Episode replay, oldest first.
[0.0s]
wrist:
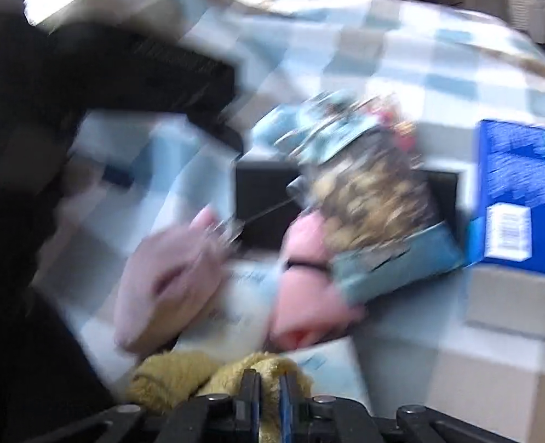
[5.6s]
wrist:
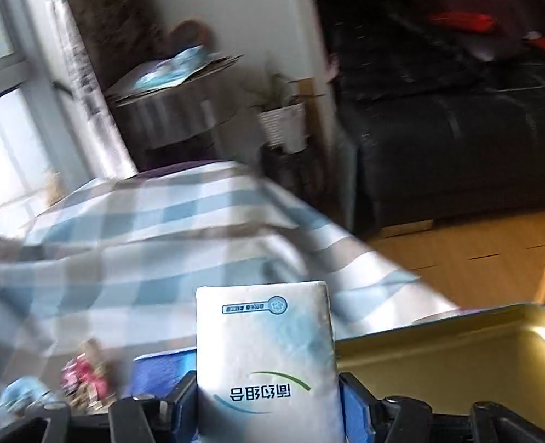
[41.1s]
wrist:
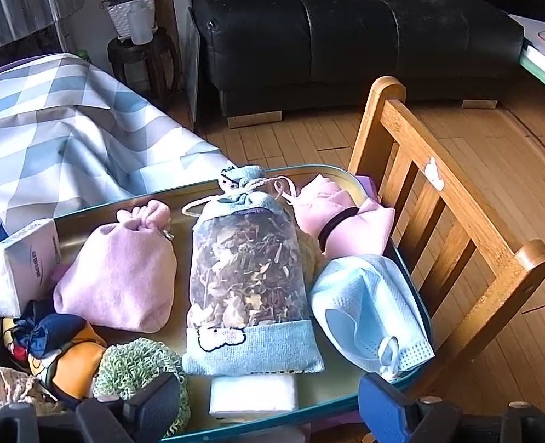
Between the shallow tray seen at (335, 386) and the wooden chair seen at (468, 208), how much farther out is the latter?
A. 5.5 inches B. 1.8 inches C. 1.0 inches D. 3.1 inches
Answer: B
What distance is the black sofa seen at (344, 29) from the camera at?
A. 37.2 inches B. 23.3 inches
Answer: A
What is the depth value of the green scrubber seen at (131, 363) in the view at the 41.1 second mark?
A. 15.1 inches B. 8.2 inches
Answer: B
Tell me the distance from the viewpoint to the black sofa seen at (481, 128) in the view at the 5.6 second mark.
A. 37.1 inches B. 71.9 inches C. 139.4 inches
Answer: A
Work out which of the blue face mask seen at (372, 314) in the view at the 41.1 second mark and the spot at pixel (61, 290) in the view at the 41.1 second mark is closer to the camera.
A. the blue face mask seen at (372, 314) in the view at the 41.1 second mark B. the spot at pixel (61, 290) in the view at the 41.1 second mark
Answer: A
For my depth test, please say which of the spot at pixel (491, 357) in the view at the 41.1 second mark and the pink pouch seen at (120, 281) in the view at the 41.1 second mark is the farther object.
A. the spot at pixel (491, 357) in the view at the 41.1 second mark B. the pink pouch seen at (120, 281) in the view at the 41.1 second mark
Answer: A
